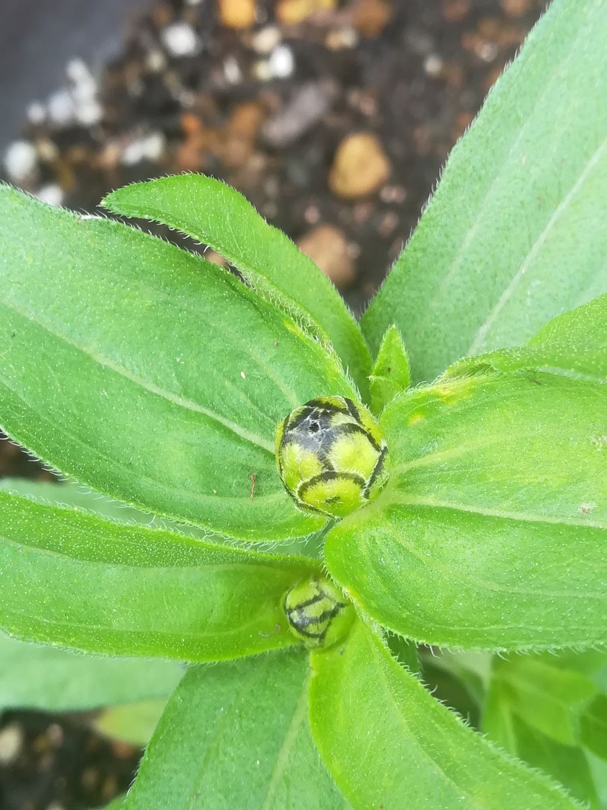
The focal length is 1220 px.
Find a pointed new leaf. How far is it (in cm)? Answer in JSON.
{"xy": [248, 252], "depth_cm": 11.2}
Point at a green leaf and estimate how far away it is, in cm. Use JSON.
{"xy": [407, 738], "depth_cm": 10.4}
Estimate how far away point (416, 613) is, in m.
0.11
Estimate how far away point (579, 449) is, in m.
0.10
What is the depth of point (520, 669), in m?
0.14
